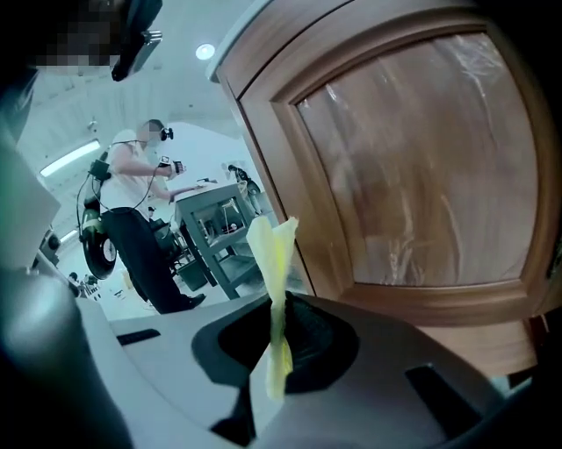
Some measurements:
Query: Estimate the camera's range to the surface at (385, 177). Measure in centimeters.
Result: 7.3 centimetres
Query: the depth at the surface at (373, 257) (centimeters)?
Result: 9.9 centimetres
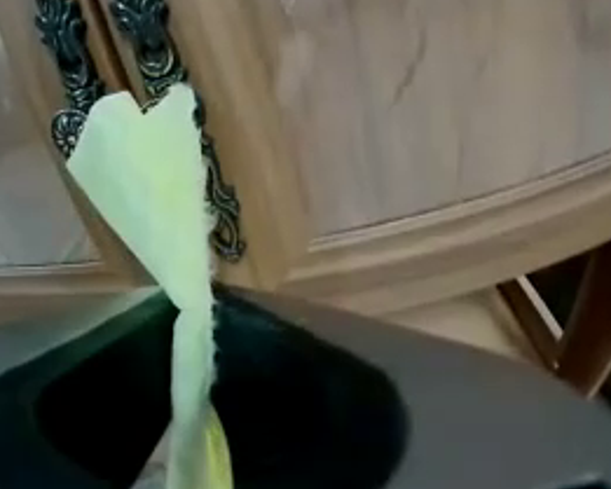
Query: Estimate the camera's range to the wooden cabinet at (434, 1). Measure in centimeters.
Result: 10.7 centimetres
Query: the depth at the yellow cloth at (155, 211) (centimeters)?
Result: 8.4 centimetres
